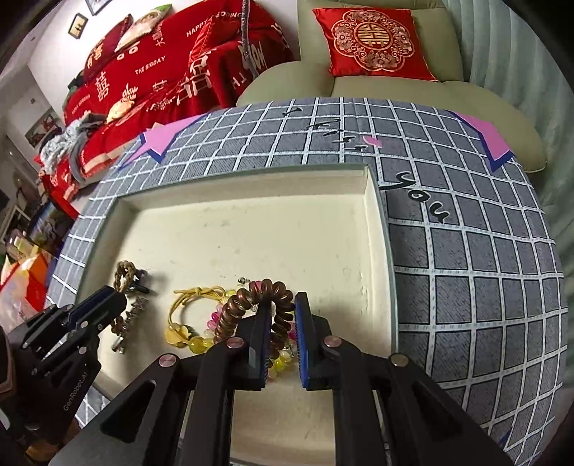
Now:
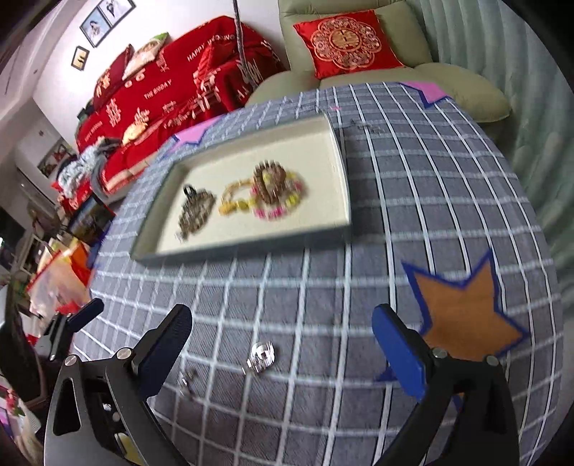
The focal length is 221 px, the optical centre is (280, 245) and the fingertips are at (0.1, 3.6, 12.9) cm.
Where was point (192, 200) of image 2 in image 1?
[131, 292]
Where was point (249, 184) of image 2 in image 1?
[212, 298]
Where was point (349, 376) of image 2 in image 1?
out of view
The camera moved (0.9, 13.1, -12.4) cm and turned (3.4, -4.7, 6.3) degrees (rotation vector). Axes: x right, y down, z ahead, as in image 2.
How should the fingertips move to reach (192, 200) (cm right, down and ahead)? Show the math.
Match in image 1: (131, 292)
Lens distortion: too large to triangulate
Estimated depth ≈ 29.8 cm
Right of the camera ≈ -12.8 cm
Down from the camera ≈ -6.5 cm
From the fingertips = (right, down, depth) − fingertips = (-12.8, -6.5, 29.8) − (0.1, 3.6, 12.9) = (-12.9, -10.1, 16.9) cm
Is that point where the fingertips would close? no
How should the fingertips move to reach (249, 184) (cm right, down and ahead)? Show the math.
Match in image 1: (212, 298)
Lens distortion: small
With the camera's turn undone = (212, 298) rotated by (-3.4, 4.7, -6.3) degrees = (237, 317)
Shift in y = 317 − 184 = 133 px
Pixels from centre = 317 − 245 = 72 px
Depth = (focal length × move down − pixels from centre × move ahead) ÷ shift = (221 × 13.1 − 72 × (-12.4)) ÷ 133 = (2895.1 − (-892.8)) ÷ 133 = 3787.9 ÷ 133 = 28.5 cm
Right of the camera ≈ -4.2 cm
Down from the camera ≈ -8.1 cm
From the fingertips = (right, down, depth) − fingertips = (-4.2, -8.1, 28.5) − (0.1, 3.6, 12.9) = (-4.3, -11.7, 15.6) cm
Is that point where the fingertips would close? no
